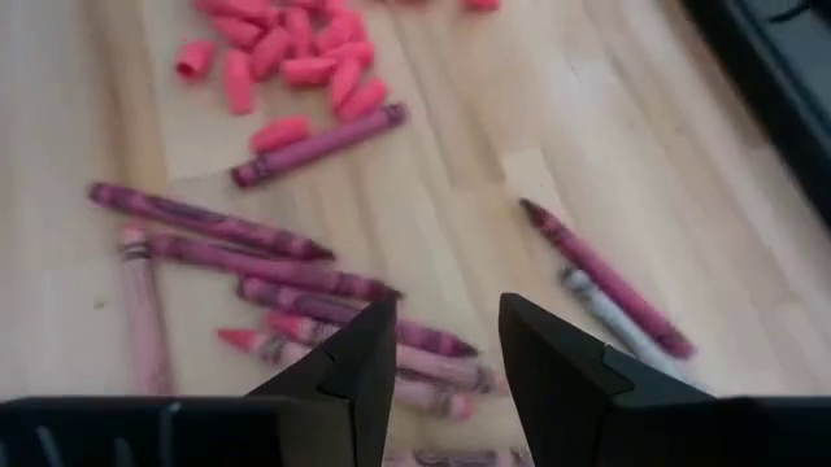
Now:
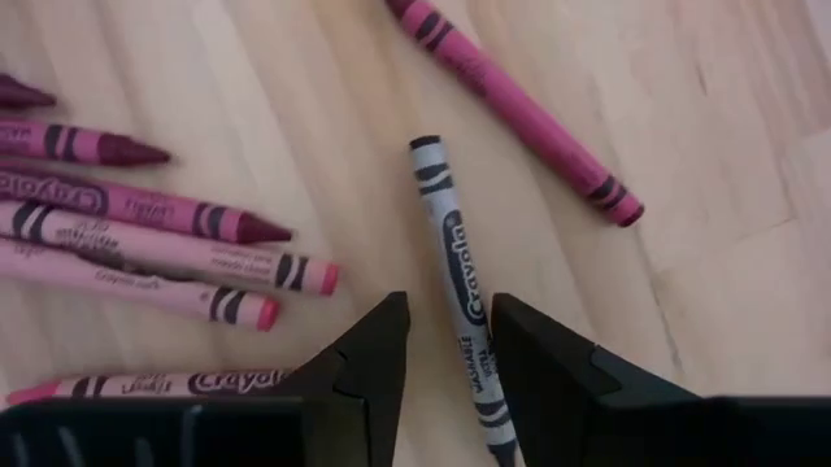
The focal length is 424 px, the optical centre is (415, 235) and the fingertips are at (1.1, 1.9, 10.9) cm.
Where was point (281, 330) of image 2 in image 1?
[474, 419]
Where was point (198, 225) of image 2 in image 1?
[425, 342]
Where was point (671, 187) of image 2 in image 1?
[715, 336]
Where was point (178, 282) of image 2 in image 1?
[413, 381]
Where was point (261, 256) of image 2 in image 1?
[465, 367]
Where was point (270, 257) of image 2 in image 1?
[470, 368]
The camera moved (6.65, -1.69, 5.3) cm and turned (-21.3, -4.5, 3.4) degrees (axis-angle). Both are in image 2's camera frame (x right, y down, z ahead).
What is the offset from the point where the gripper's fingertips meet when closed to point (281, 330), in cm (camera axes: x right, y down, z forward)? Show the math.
Same point in image 1: (474, 419)
Lens distortion: small
Without the rotation = (474, 419) rotated by (21.3, 4.5, -3.4) degrees = (508, 248)
Shift in x = 508 - 281 = 227 px
Pixels from centre = 508 - 415 = 93 px
Depth = (focal length * move right - pixels from centre * move ahead) / shift = (424 * 6.65 - 93 * 5.3) / 227 = (2819.6 - 492.9) / 227 = 2326.7 / 227 = 10.2 cm
Right of the camera = (x - centre x) * depth / focal length = (281 - 415) * 10.2 / 424 = -3.2 cm
Down from the camera = (y - centre y) * depth / focal length = (330 - 235) * 10.2 / 424 = 2.3 cm
Offset = (right, down, depth) - fingertips = (-3.2, 2.3, 10.2) - (1.1, 1.9, 10.9) = (-4.3, 0.4, -0.7) cm
Between the fingers? maybe
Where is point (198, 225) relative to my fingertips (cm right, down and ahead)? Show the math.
Same point in image 1: (425, 342)
Lens distortion: small
Without the rotation = (425, 342) rotated by (21.3, 4.5, -3.4) degrees = (460, 180)
Shift in x = 460 - 198 = 262 px
Pixels from centre = 460 - 415 = 45 px
Depth = (focal length * move right - pixels from centre * move ahead) / shift = (424 * 6.65 - 45 * 5.3) / 262 = (2819.6 - 238.5) / 262 = 2581.1 / 262 = 9.9 cm
Right of the camera = (x - centre x) * depth / focal length = (198 - 415) * 9.9 / 424 = -5.1 cm
Down from the camera = (y - centre y) * depth / focal length = (225 - 235) * 9.9 / 424 = -0.2 cm
Offset = (right, down, depth) - fingertips = (-5.1, -0.2, 9.9) - (1.1, 1.9, 10.9) = (-6.2, -2.1, -1.0) cm
Between the fingers? no
